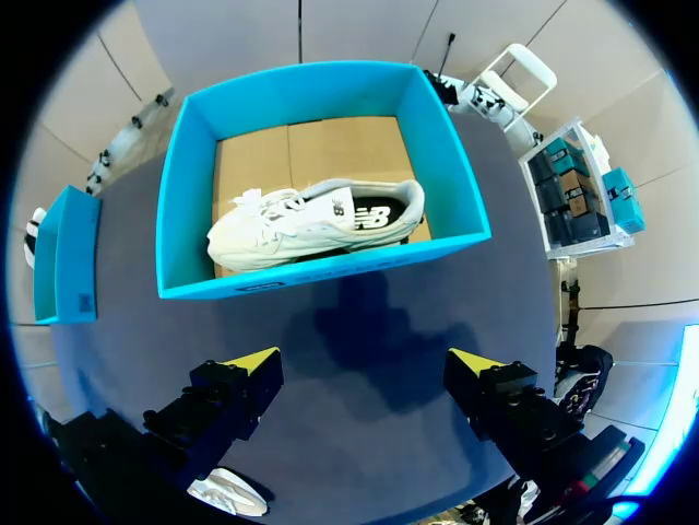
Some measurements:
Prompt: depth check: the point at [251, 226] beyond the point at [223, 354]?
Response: no

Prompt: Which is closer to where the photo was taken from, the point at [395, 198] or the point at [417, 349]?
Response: Checking the point at [395, 198] against the point at [417, 349], the one with less depth is the point at [395, 198].

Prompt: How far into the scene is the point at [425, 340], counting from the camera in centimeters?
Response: The picture puts the point at [425, 340] at a depth of 34.9 centimeters.

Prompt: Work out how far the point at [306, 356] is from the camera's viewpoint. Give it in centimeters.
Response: From where the picture was taken, the point at [306, 356] is about 31.8 centimeters away.

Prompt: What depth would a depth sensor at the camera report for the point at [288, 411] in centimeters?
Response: The range from the camera to the point at [288, 411] is 30.1 centimeters.

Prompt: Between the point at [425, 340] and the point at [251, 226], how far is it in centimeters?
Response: The straight-line distance between the point at [251, 226] and the point at [425, 340] is 30.2 centimeters.

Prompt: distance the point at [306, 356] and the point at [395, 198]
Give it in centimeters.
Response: A straight line from the point at [306, 356] to the point at [395, 198] would be 26.0 centimeters long.

